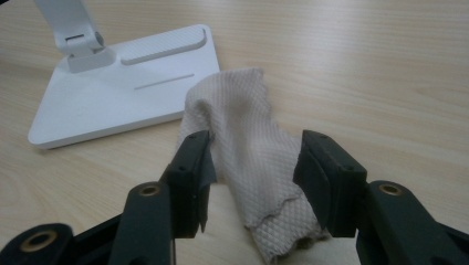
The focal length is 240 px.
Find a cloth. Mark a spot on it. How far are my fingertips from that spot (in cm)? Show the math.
Where the fingertips would meet: at (253, 146), depth ≈ 11.2 cm
Cloth: at (254, 149), depth ≈ 16.4 cm
Forward = object depth - fingertip depth = 16.4 - 11.2 = 5.2 cm
Right of the fingertips ≈ 0.5 cm
Down from the fingertips ≈ 0.5 cm
Distance = sqrt(forward^2 + right^2 + down^2) = sqrt(5.2^2 + 0.5^2 + 0.5^2) = 5.2 cm
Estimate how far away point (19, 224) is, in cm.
16.8
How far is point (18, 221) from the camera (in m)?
0.170
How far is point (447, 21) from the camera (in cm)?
23.5
